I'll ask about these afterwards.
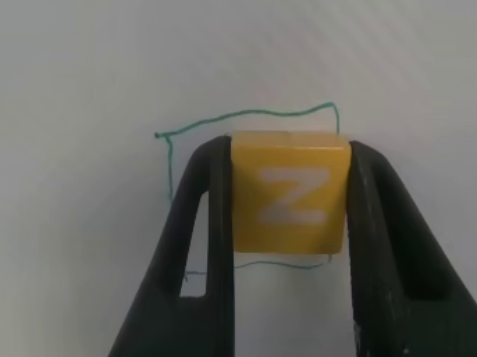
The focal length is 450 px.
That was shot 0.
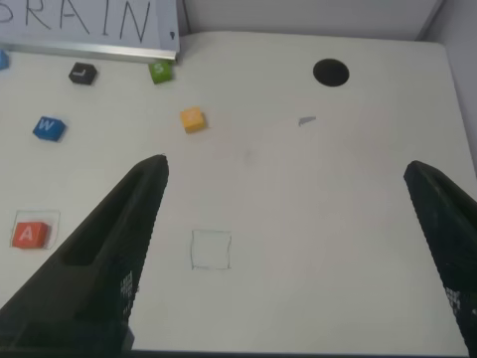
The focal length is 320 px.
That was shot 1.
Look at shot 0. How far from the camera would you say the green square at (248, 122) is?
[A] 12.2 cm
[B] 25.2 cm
A
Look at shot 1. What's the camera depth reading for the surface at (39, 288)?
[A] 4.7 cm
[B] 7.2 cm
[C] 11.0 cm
B
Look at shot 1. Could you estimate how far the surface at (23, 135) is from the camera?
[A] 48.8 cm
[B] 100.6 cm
A
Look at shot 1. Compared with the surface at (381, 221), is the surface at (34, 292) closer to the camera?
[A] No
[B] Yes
B
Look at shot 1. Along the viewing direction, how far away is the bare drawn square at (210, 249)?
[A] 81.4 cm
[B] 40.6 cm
B
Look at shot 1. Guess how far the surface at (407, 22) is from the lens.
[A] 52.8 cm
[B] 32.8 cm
A
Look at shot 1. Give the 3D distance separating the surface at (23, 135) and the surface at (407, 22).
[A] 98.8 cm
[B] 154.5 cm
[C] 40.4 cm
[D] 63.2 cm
D
